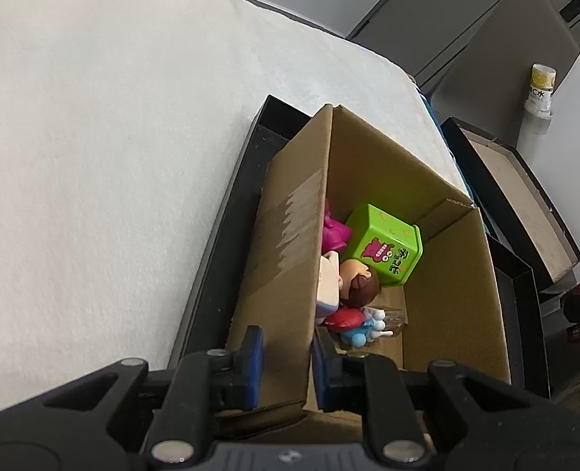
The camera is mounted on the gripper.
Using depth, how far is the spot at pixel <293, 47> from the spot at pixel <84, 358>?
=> 45.3 cm
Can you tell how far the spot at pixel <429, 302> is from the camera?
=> It's about 30.5 cm away.
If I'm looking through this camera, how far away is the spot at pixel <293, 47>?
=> 48.9 cm from the camera.
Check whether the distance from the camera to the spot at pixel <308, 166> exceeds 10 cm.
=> yes
